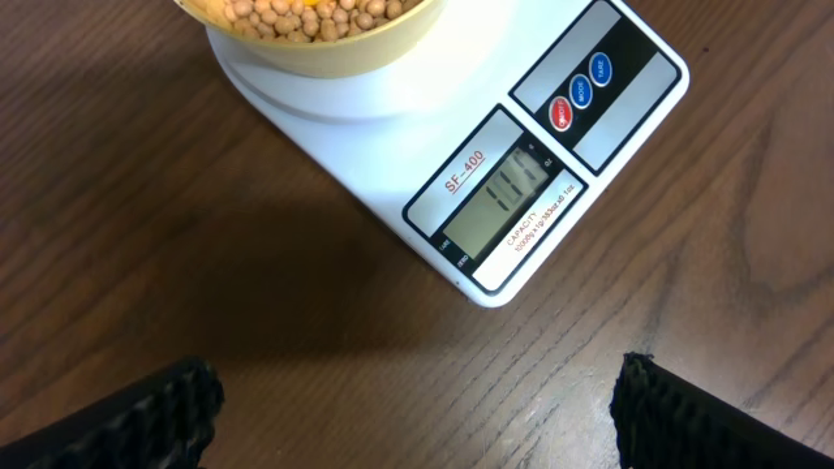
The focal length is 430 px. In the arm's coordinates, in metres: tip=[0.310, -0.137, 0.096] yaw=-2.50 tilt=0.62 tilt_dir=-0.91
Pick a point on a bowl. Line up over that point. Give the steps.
Bowl: pixel (345, 57)
Spot straight below the gripper: (421, 344)
Offset right in the picture ≈ -0.027 m
Offset up in the picture ≈ 0.105 m
Picture right, in the arm's axes = (cos(yaw), sin(yaw)) = (cos(-2.50), sin(-2.50)) = (-0.801, -0.598)
Picture up, in the arm's axes = (-sin(yaw), cos(yaw)) = (0.598, -0.801)
Move = offset right × picture right + offset up × picture up = -0.027 × (-0.801, -0.598) + 0.105 × (0.598, -0.801) = (0.084, -0.068) m
Goal = tip + move = (0.310, -0.137) + (0.084, -0.068) = (0.394, -0.205) m
Distance to move = √(0.084² + (-0.068)²) = 0.108 m
Already lined up (within 0.02 m)? 0.108 ≥ 0.02, so no
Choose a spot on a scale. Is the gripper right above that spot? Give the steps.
Scale: pixel (478, 137)
Spot straight below the gripper: (421, 344)
Offset right in the picture ≈ 0.025 m
Offset up in the picture ≈ 0.091 m
Picture right, in the arm's axes = (cos(yaw), sin(yaw)) = (cos(-2.50), sin(-2.50)) = (-0.801, -0.598)
Picture up, in the arm's axes = (-sin(yaw), cos(yaw)) = (0.598, -0.801)
Move = offset right × picture right + offset up × picture up = 0.025 × (-0.801, -0.598) + 0.091 × (0.598, -0.801) = (0.034, -0.088) m
Goal = tip + move = (0.310, -0.137) + (0.034, -0.088) = (0.344, -0.225) m
Distance to move = √(0.034² + (-0.088)²) = 0.094 m
Lined up (within 0.02 m)? 0.094 ≥ 0.02, so no
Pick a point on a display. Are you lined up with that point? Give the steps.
Display: pixel (519, 176)
Spot straight below the gripper: (421, 344)
Offset right in the picture ≈ 0.043 m
Offset up in the picture ≈ 0.074 m
Picture right, in the arm's axes = (cos(yaw), sin(yaw)) = (cos(-2.50), sin(-2.50)) = (-0.801, -0.598)
Picture up, in the arm's axes = (-sin(yaw), cos(yaw)) = (0.598, -0.801)
Move = offset right × picture right + offset up × picture up = 0.043 × (-0.801, -0.598) + 0.074 × (0.598, -0.801) = (0.010, -0.085) m
Goal = tip + move = (0.310, -0.137) + (0.010, -0.085) = (0.320, -0.222) m
Distance to move = √(0.010² + (-0.085)²) = 0.086 m
Lined up (within 0.02 m)? 0.086 ≥ 0.02, so no
